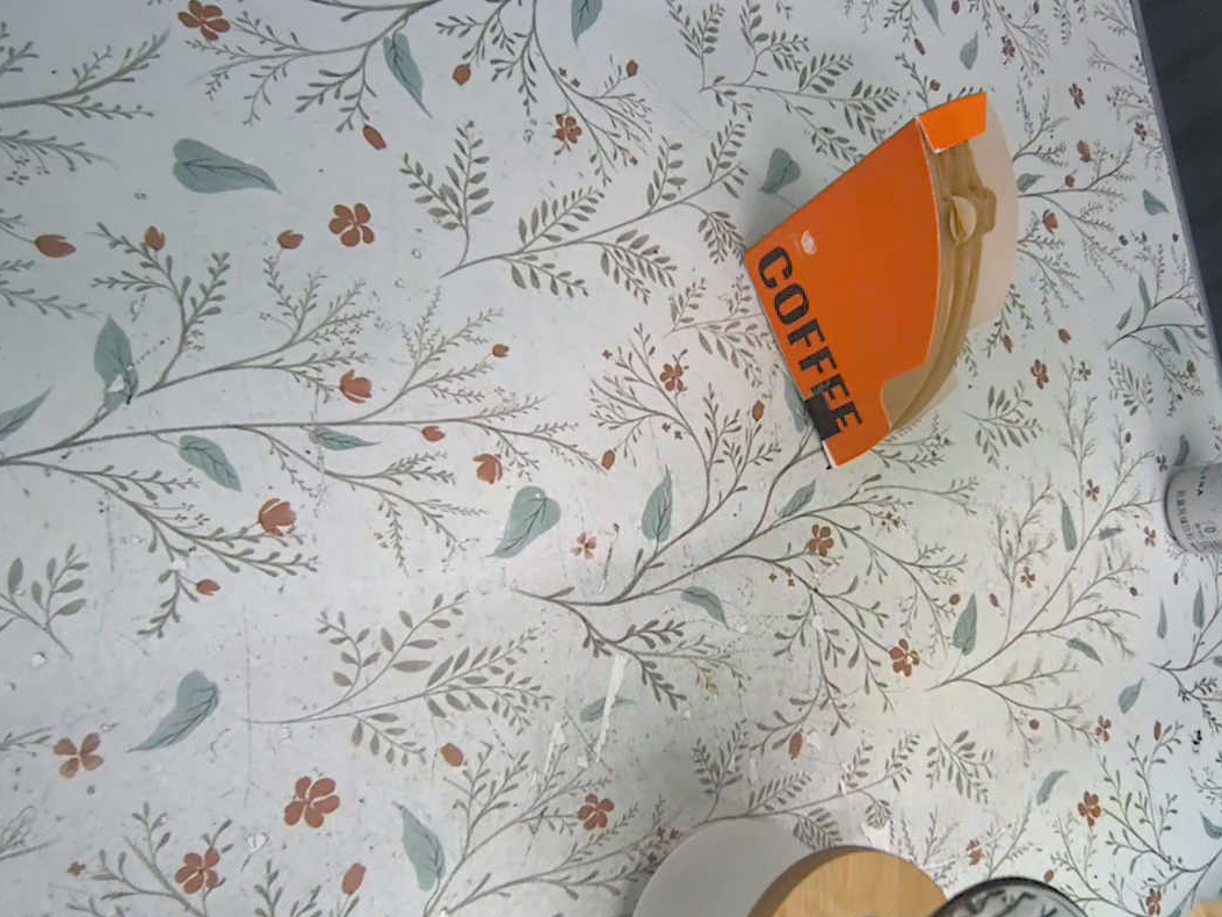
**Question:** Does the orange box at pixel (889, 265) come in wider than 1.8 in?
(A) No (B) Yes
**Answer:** (B)

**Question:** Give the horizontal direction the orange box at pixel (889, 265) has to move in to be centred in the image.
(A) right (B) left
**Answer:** (B)

